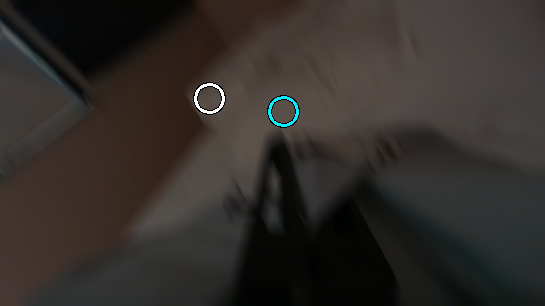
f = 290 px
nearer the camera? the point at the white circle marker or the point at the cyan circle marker The point at the cyan circle marker is closer.
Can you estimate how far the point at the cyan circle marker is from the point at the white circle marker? 57 cm
